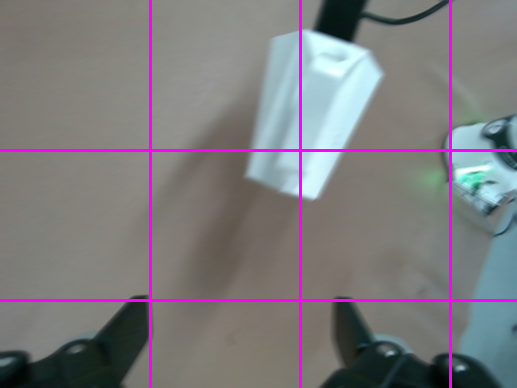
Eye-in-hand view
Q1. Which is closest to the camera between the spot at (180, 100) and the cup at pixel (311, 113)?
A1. cup at pixel (311, 113)

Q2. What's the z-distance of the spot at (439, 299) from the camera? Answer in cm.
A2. 73.3

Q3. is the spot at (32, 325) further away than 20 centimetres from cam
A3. Yes

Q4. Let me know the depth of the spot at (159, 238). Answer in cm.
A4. 54.6

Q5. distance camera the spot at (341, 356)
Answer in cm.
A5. 13.5

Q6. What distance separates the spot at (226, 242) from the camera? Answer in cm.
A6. 58.4

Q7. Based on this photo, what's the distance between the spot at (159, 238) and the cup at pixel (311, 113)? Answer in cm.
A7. 39.6

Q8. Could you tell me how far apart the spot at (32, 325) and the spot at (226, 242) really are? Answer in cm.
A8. 32.5

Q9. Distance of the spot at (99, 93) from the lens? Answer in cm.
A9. 53.9

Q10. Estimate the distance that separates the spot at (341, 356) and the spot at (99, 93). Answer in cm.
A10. 56.9

